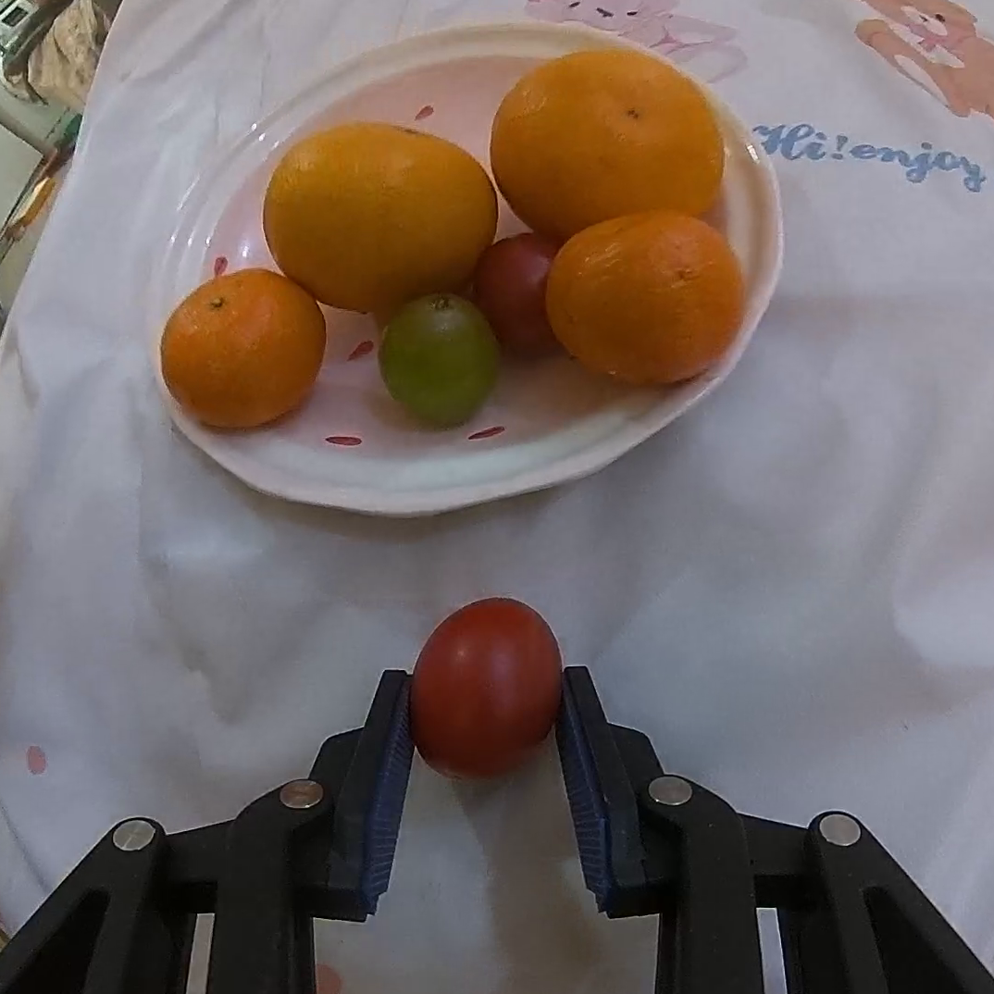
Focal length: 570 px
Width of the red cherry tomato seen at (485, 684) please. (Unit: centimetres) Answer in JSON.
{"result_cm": 2.9}
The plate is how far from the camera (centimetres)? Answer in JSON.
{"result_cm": 13.2}
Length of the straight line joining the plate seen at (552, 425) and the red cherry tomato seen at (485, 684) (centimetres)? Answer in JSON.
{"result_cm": 6.3}
